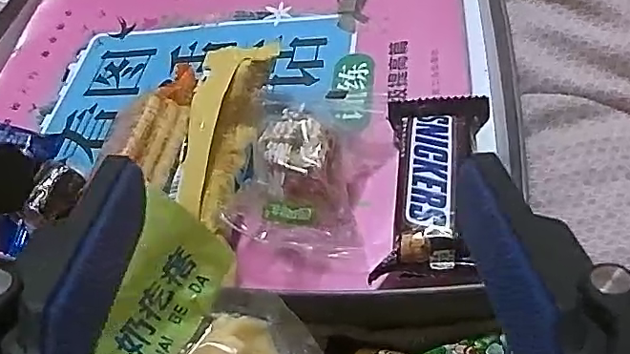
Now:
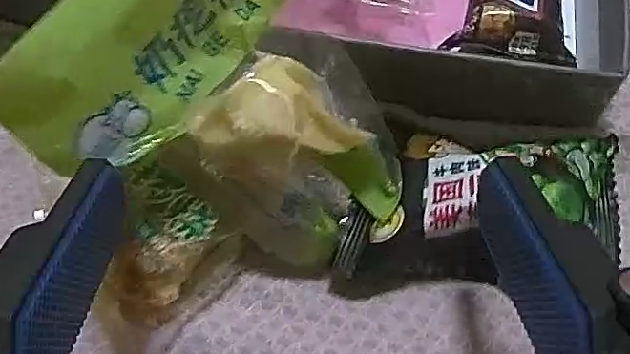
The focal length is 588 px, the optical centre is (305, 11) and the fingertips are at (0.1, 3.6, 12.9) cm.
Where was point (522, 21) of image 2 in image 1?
[437, 242]
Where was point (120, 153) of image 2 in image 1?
out of view
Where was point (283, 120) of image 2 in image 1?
out of view
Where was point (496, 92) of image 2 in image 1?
[419, 309]
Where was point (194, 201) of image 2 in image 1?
out of view
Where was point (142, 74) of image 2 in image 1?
[124, 348]
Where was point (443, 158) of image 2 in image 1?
out of view
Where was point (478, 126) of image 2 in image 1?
[412, 332]
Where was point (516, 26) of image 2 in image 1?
[433, 247]
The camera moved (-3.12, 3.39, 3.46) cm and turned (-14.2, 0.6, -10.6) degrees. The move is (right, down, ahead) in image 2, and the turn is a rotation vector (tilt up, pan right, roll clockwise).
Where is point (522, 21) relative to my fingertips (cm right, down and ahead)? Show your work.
In image 1: (437, 242)
Lens distortion: significant, but it mostly cancels in the depth
Corrected for the turn = (437, 242) rotated by (14.2, -0.6, 10.6) degrees = (393, 104)
Shift in x = 393 - 522 = -129 px
Pixels from centre = 393 - 305 = 88 px
Depth = (focal length × move right - pixels from centre × move ahead) / shift = (588 × (-3.12) - 88 × 3.46) / (-129) = (-1834.56 - 304.48) / (-129) = -2139.04 / (-129) = 16.6 cm
Right of the camera ≈ 6.4 cm
Down from the camera ≈ 0.3 cm
From the fingertips = (right, down, depth) - fingertips = (6.4, 0.3, 16.6) - (0.1, 3.6, 12.9) = (6.3, -3.3, 3.7) cm
Between the fingers? no
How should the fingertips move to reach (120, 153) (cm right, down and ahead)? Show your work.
In image 1: out of view, so can't triangulate
Depth by eye ≈ 12.0 cm
Right of the camera ≈ -4.0 cm
Down from the camera ≈ 3.1 cm
From the fingertips = (right, down, depth) - fingertips = (-4.0, 3.1, 12.0) - (0.1, 3.6, 12.9) = (-4.1, -0.5, -0.9) cm
Between the fingers? maybe
